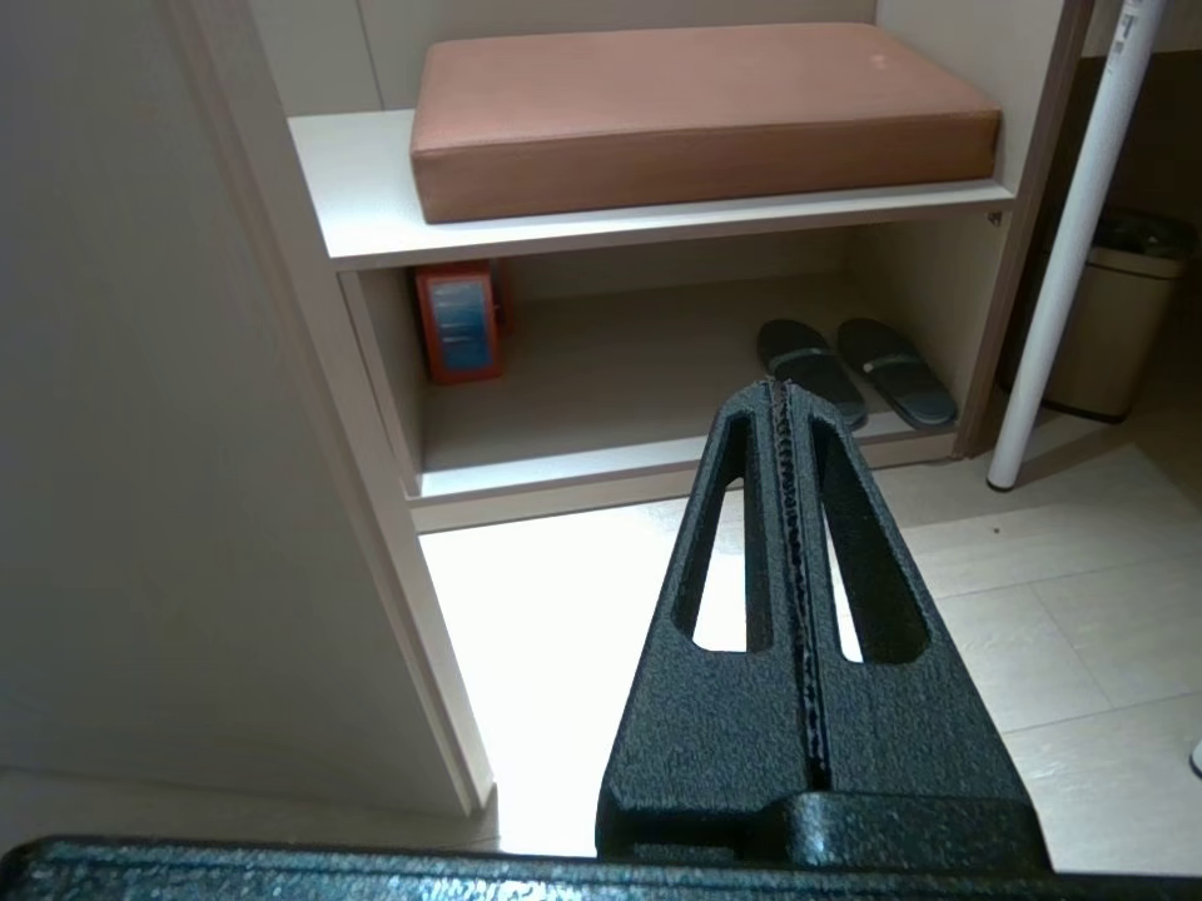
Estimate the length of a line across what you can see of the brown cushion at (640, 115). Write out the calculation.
True span ≈ 68.9 cm
Edges: (412, 134), (976, 89)
Span in the image = sqrt((976 - 412)^2 + (134 - 89)^2) = 566 px
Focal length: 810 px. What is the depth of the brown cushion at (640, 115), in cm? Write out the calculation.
Distance = focal length * true span / span in the image = 810 * 68.9 / 566 = 98.6 cm
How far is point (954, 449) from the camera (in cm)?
126.6
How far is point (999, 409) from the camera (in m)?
1.34
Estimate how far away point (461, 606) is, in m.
1.04
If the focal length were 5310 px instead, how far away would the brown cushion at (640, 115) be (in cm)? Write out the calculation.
Distance = focal length * true span / span in the image = 5310 * 68.9 / 566 = 646.4 cm
